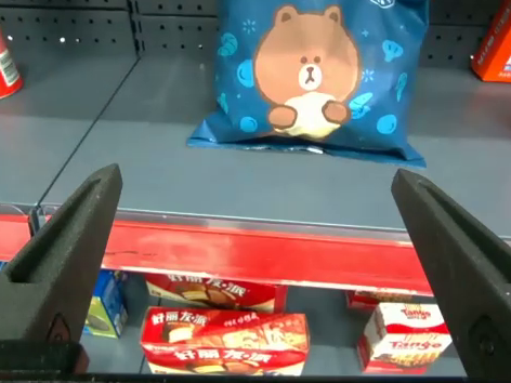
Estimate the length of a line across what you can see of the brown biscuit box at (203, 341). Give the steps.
True span ≈ 23.6 cm
Endpoints: (141, 339), (308, 345)
Span in pixels = √((308 - 141)² + (345 - 339)²) = 167 px
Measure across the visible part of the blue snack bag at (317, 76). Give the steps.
True span ≈ 17.1 cm
Endpoints: (215, 74), (414, 79)
Span in pixels = √((414 - 215)² + (79 - 74)²) = 199 px
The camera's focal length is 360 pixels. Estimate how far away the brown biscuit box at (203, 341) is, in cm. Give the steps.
Depth = focal length · true span / span in pixels = 360 · 23.6 / 167 = 50.9 cm
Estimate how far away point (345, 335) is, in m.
0.60
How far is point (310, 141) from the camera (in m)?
0.33
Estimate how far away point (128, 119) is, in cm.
36.6
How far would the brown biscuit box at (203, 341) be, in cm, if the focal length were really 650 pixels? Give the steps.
Depth = focal length · true span / span in pixels = 650 · 23.6 / 167 = 91.9 cm
